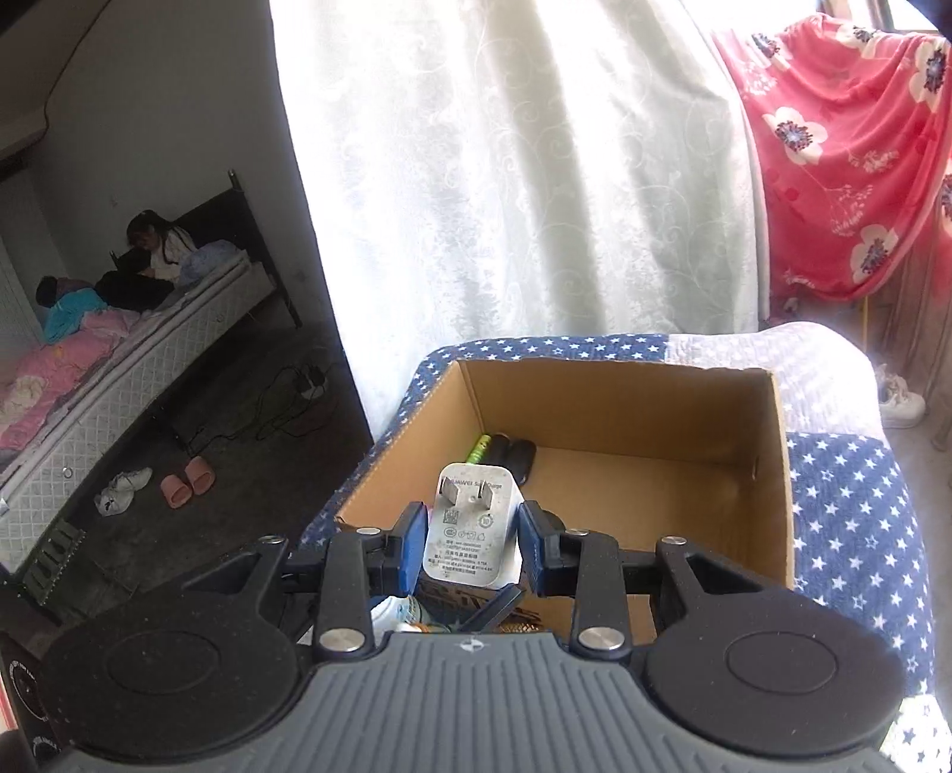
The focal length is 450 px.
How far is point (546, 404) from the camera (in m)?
0.426
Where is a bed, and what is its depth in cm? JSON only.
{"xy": [119, 356], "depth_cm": 138.8}
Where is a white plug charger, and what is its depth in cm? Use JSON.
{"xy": [470, 531], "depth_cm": 12.8}
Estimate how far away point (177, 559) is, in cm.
112.5
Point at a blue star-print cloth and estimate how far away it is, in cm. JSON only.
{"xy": [845, 535], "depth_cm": 26.6}
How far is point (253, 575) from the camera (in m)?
0.070
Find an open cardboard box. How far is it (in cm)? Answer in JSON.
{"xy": [773, 475], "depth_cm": 25.7}
